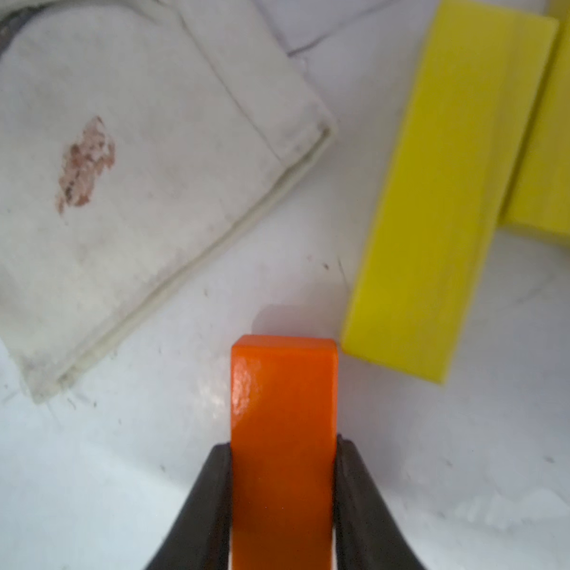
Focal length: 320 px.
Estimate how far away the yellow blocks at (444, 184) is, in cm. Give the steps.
Physical span ~ 3.0 cm
Edges: (389, 167), (502, 203)
Apparent span = sqrt((502 - 389)**2 + (203 - 167)**2) = 119 px
Depth = focal length * physical span / apparent span = 320 * 3.0 / 119 = 8.1 cm
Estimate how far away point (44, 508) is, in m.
0.12
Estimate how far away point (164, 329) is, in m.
0.11
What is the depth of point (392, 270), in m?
0.09
